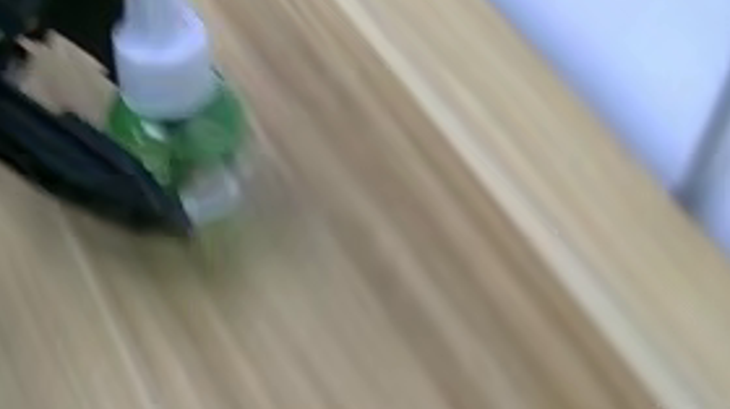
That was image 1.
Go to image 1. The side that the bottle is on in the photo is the left.
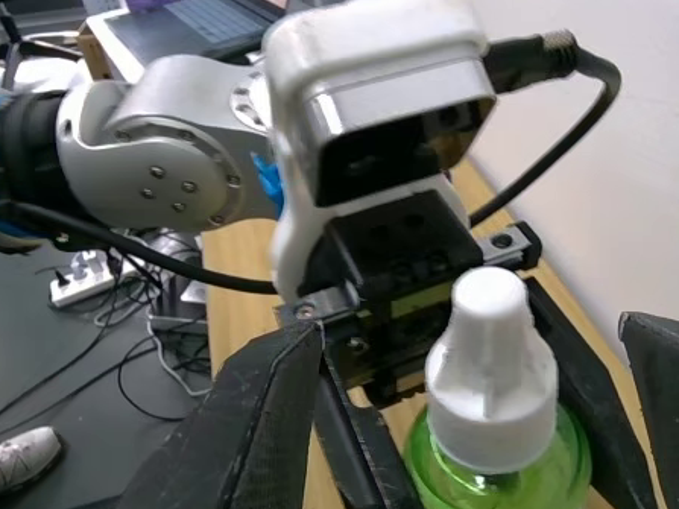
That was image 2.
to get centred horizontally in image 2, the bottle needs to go left.
